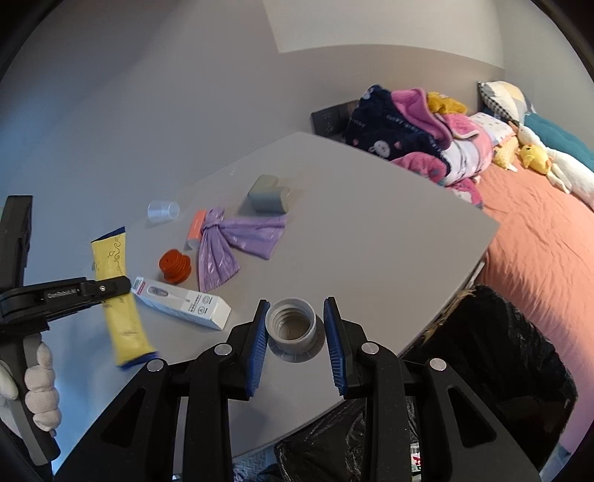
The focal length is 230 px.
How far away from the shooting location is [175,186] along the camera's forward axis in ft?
1.447

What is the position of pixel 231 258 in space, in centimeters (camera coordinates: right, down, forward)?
(-8.1, 1.1, 26.5)

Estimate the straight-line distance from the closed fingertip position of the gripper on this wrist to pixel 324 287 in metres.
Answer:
0.096

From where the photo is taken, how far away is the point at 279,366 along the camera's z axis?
0.177 m

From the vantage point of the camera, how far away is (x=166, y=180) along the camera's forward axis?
16.57 inches

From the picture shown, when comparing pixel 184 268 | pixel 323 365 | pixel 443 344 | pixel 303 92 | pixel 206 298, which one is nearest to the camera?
pixel 323 365

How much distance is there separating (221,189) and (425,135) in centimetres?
44.1

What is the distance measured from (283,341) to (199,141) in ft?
1.532

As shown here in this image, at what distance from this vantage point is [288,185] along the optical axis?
360mm

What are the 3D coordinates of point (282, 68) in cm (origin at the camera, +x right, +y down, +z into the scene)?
(-3.9, -41.5, 39.7)

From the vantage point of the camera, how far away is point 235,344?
84 mm

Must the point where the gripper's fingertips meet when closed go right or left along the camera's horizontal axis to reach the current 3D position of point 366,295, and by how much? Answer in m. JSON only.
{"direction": "right", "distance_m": 0.062}

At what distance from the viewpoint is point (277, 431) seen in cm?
13.8

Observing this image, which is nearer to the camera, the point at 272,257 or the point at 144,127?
the point at 272,257

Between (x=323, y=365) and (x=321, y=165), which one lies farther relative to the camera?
(x=321, y=165)

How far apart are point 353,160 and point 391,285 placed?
255mm

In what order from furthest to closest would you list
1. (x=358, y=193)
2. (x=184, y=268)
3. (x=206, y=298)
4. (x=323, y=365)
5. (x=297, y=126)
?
(x=297, y=126) > (x=358, y=193) > (x=184, y=268) > (x=206, y=298) > (x=323, y=365)

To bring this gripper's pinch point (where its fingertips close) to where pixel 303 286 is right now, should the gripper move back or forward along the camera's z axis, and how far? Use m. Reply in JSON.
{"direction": "forward", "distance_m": 0.099}

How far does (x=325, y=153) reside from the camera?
411 mm

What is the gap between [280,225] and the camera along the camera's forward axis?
290 millimetres

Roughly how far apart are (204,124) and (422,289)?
1.589 ft

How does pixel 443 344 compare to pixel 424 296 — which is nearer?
pixel 424 296

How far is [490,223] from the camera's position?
0.708ft

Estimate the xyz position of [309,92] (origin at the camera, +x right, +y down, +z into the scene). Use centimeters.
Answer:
(2.4, -39.1, 46.9)

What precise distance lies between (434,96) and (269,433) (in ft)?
3.123

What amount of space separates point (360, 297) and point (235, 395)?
0.162m

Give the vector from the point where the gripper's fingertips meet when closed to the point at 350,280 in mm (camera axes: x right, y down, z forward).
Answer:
(49, -6, 91)
